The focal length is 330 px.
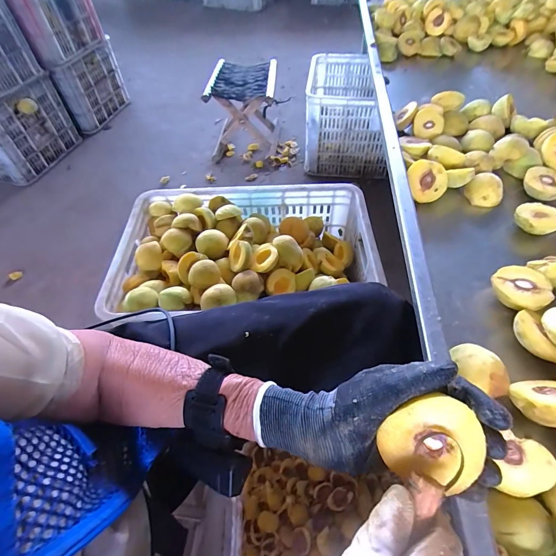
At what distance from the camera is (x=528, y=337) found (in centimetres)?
37.2

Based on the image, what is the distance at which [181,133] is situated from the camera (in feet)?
4.629

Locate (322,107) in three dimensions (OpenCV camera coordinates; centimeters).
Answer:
(14.4, -54.9, 105.1)

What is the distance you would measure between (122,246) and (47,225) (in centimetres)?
71.0

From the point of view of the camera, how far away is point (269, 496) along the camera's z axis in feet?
1.835

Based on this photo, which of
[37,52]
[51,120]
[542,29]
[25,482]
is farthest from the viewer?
[51,120]

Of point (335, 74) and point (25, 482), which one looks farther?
point (335, 74)

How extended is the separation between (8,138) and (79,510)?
130.9 cm

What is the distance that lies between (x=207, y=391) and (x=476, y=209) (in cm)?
52.3

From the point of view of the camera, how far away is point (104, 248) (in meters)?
1.145

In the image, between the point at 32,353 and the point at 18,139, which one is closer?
the point at 32,353

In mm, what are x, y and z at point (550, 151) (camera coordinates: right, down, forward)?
(470, -219, 562)

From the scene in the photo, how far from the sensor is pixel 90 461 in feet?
0.815

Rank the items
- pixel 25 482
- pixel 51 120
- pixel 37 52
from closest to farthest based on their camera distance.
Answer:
pixel 25 482 → pixel 37 52 → pixel 51 120

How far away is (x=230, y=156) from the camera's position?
132.6cm

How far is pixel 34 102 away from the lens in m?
1.109

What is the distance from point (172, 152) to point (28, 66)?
50.4 centimetres

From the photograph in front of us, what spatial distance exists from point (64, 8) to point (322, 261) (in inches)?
47.37

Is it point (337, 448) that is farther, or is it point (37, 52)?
point (37, 52)

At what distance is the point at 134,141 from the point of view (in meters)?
1.396

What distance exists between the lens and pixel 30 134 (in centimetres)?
114.3

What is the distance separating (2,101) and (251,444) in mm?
1255

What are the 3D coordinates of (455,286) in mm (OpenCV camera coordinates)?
(244, 11, 454)
